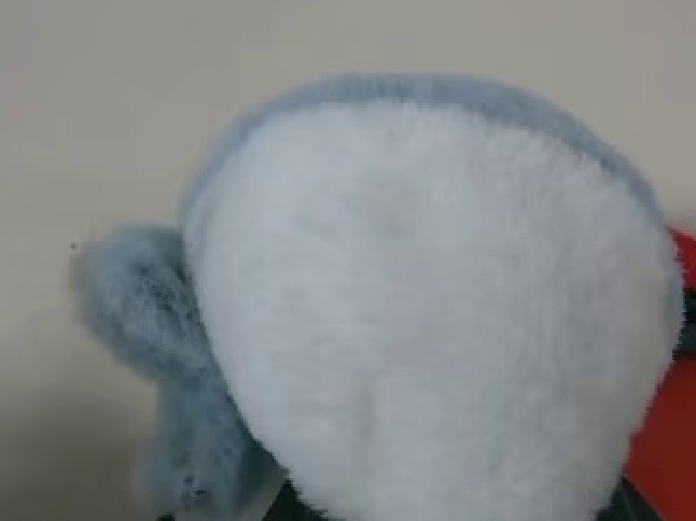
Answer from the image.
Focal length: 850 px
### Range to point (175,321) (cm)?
9.1

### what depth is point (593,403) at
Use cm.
6.4

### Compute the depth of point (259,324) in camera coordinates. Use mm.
68

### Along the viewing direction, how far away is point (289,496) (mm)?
69

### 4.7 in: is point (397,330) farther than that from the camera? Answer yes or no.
No.

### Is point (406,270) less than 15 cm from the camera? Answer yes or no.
Yes.

